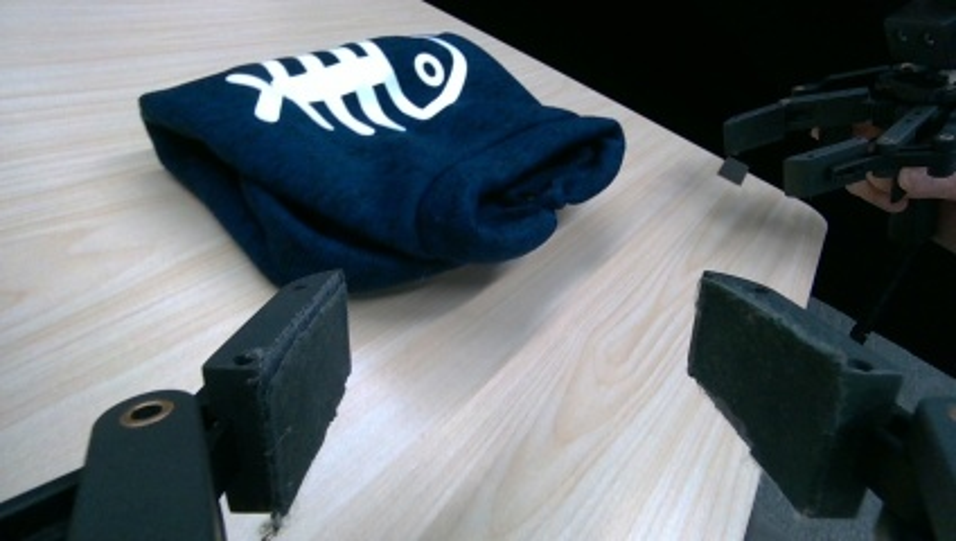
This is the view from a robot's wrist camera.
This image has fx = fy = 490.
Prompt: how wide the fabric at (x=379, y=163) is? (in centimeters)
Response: 20.0

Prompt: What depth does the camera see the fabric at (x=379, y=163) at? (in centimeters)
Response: 20.3

